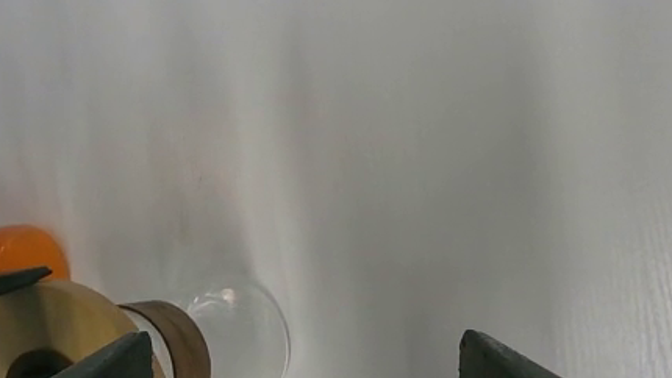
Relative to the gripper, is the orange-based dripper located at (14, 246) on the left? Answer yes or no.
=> Yes
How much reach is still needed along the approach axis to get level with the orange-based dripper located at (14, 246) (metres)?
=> Roughly 0.211 m ahead of the tips.
